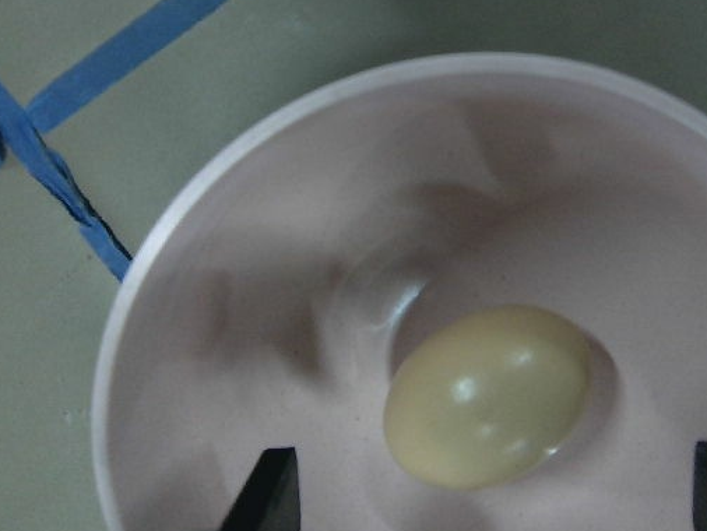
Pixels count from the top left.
direction to move the tan egg to reach the pink bowl located at (x=268, y=242), left or right: left
In image terms, the vertical direction the pink bowl located at (x=268, y=242) must move to reach the tan egg is down.
